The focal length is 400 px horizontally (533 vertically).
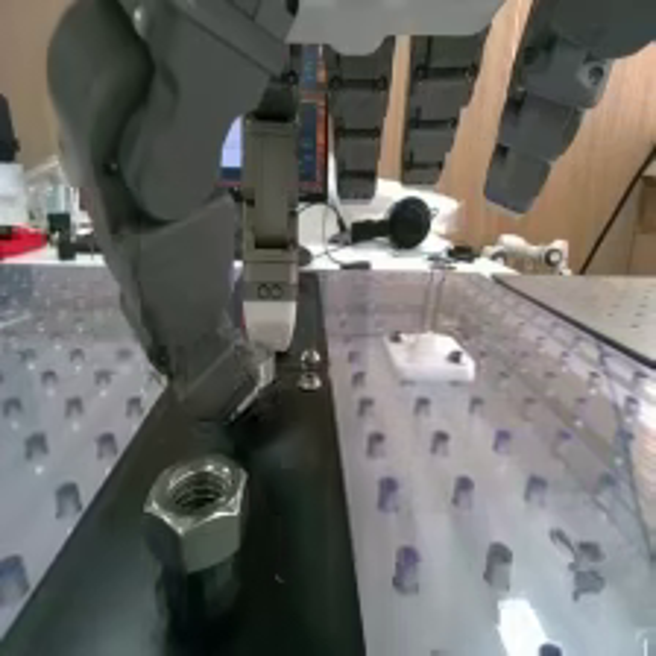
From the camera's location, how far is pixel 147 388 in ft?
0.593

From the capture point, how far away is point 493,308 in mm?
313

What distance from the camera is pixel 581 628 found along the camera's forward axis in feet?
0.288

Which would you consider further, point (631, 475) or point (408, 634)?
point (631, 475)

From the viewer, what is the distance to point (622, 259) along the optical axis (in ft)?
9.170

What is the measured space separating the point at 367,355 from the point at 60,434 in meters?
0.141

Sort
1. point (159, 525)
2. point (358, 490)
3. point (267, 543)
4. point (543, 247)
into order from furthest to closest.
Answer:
point (543, 247) > point (358, 490) > point (267, 543) > point (159, 525)

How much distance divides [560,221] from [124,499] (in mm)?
3085

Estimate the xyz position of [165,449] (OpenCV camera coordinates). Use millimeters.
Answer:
(-52, 29, 125)

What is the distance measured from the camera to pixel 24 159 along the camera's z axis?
7.797 ft

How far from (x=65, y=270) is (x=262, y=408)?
331 millimetres

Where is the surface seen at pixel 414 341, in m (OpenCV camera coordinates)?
(0.044, 0.006, 0.213)

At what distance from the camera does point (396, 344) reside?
21.2 cm

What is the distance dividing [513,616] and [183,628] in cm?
7.1

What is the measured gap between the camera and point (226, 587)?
0.081 metres

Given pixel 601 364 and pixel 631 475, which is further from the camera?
pixel 601 364

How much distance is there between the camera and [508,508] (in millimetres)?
120

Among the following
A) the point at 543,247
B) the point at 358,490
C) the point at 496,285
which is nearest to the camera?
the point at 358,490

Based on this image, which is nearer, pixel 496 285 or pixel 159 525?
pixel 159 525

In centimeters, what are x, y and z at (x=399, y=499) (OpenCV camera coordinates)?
(2.1, 4.0, 12.2)

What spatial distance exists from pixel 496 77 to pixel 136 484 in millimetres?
2816

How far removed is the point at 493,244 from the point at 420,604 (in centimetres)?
274.1

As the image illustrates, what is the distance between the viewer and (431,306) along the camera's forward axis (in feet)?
1.019
